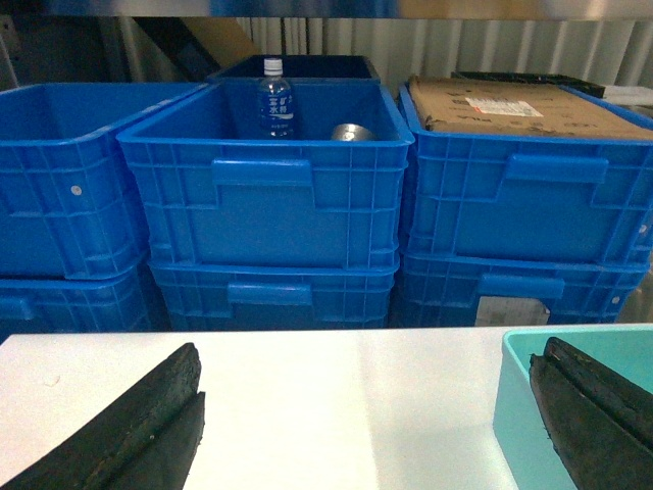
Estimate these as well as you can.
How far is point (517, 298) from point (543, 248) (centimeters)?

7.8 centimetres

Please identify which of point (517, 298) and point (384, 460) is nearest the camera.

point (384, 460)

Determine whether point (236, 135) or point (557, 265) is closer to the camera.

point (557, 265)

Let me know the depth of point (211, 293). [centimeters]

52.7 centimetres

What's the range from the camera to point (543, 248) (centimeters)?

52.1 centimetres

What is the depth value of point (195, 304) (centimeters)?

53.8 centimetres

Measure the straight-line distance from point (557, 265) to point (384, 460). [centimeters]

33.8 centimetres

